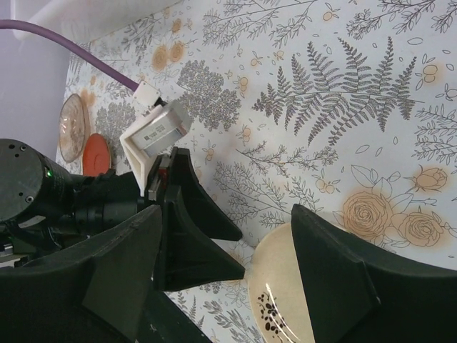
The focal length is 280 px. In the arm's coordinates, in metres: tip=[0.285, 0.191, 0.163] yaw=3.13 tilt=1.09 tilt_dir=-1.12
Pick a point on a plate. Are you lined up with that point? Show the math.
Plate: at (276, 293)
Spot straight below the gripper: (331, 200)
Gap right in the image ≈ -0.062 m
Gap up in the image ≈ -0.102 m
Image right, in the arm's axes = (cos(yaw), sin(yaw)) = (cos(3.13), sin(3.13)) = (-1.000, 0.012)
Image up, in the arm's axes = (-sin(yaw), cos(yaw)) = (-0.012, -1.000)
Move = gap right × image right + gap up × image up = -0.062 × (-1.000, 0.012) + (-0.102) × (-0.012, -1.000) = (0.063, 0.101) m
New position = tip + move = (0.285, 0.191) + (0.063, 0.101) = (0.348, 0.292) m
Length of the move = √(0.063² + 0.101²) = 0.119 m
Lined up (within 0.02 m)? 0.119 ≥ 0.02, so no
